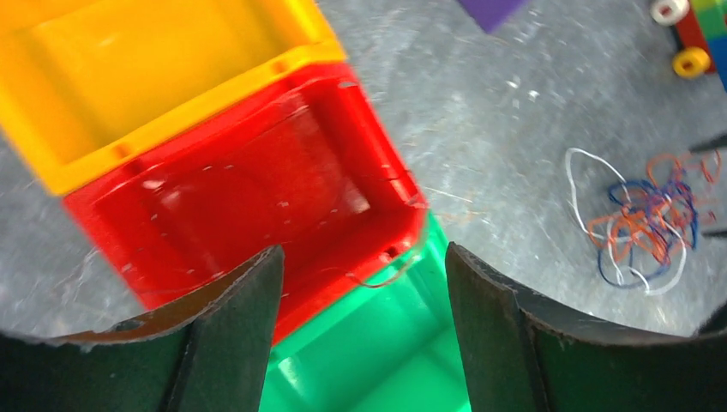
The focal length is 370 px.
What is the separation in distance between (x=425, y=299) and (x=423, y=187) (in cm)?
9.5

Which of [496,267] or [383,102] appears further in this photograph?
[496,267]

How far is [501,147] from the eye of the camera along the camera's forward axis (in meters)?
0.339

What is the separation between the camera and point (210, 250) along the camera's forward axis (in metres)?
0.260

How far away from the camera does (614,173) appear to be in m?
0.386

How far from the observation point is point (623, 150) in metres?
0.389

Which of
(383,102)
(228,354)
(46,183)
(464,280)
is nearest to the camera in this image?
(228,354)

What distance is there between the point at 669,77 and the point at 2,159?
600mm

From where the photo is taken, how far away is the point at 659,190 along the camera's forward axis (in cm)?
40.7

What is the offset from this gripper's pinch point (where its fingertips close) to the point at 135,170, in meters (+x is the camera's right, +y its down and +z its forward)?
(-0.112, -0.037, 0.029)

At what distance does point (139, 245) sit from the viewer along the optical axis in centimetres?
20.2

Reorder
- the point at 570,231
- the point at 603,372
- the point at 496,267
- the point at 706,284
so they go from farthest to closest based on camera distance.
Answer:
the point at 706,284, the point at 570,231, the point at 496,267, the point at 603,372

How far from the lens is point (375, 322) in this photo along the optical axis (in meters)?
0.302

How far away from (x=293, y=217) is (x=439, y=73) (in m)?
0.174

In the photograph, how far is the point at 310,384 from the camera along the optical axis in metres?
0.287

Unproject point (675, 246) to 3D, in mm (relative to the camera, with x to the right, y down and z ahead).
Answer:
(351, 47, 420)

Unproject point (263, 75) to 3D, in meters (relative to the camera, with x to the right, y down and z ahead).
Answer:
(-0.056, -0.069, 0.195)

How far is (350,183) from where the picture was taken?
29.0 centimetres

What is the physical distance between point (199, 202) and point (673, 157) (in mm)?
492

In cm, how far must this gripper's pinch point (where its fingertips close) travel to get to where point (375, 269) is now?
7.2

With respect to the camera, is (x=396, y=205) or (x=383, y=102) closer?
(x=396, y=205)

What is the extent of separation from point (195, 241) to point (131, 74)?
0.389ft

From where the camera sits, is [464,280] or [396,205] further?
[396,205]

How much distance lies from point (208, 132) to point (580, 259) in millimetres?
364

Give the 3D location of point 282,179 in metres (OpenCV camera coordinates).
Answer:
(-0.064, -0.019, 0.274)

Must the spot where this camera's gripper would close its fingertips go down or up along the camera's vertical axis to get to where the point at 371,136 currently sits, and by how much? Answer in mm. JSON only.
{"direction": "up", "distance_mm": 67}

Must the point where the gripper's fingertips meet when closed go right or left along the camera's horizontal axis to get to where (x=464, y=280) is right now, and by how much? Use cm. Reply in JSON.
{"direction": "right", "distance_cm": 3.3}
